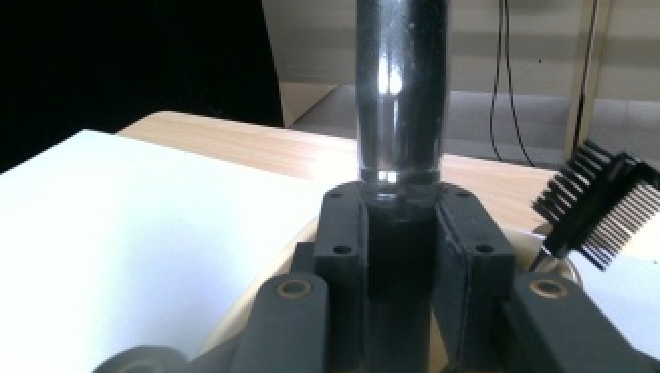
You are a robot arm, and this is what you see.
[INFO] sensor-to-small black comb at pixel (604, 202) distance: 0.099 m
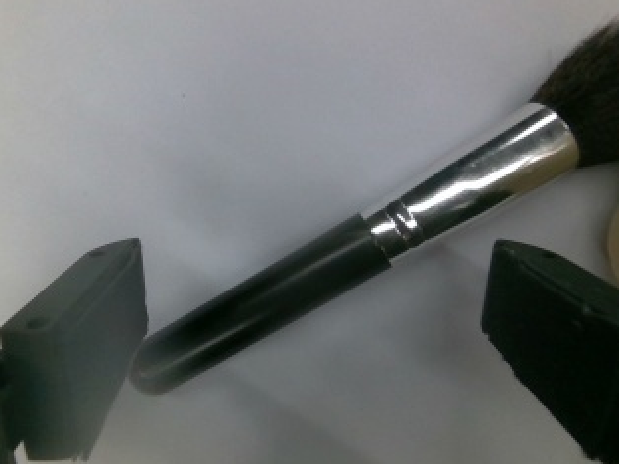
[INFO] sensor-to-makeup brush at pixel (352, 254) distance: 0.110 m
